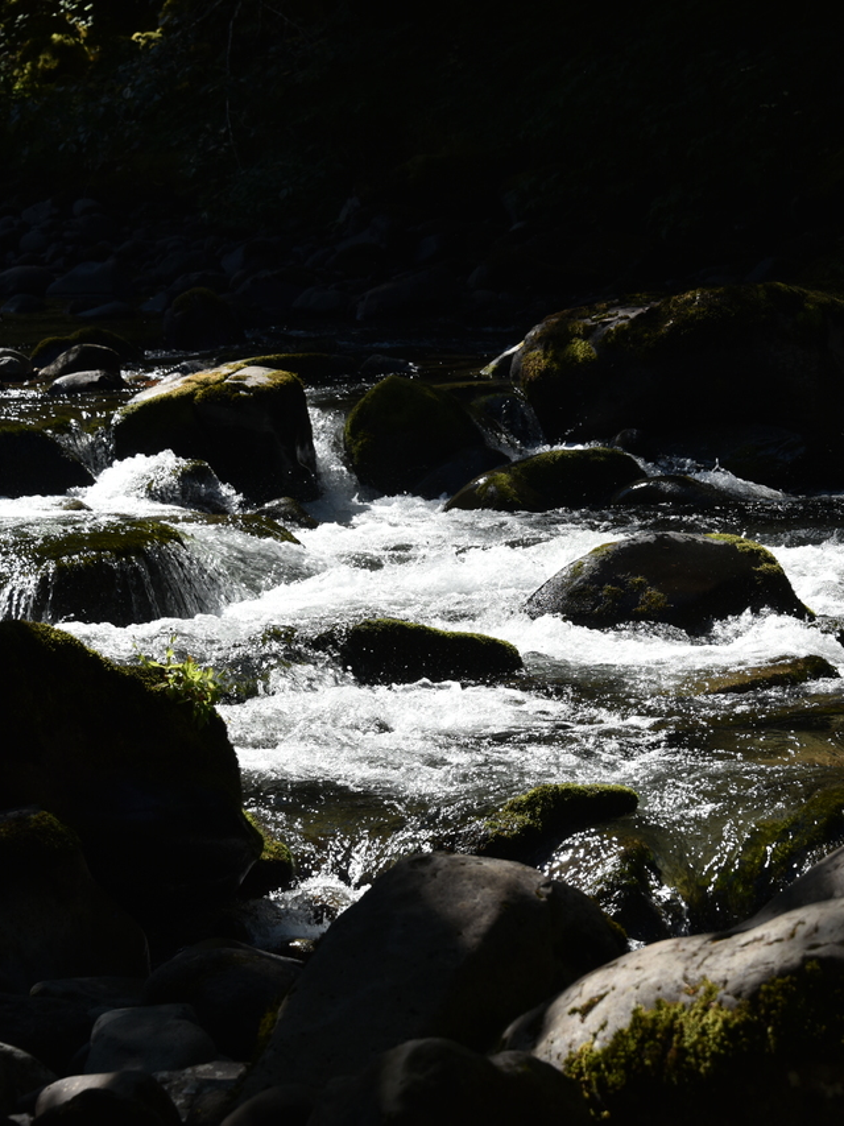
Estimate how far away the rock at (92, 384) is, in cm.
2200.0
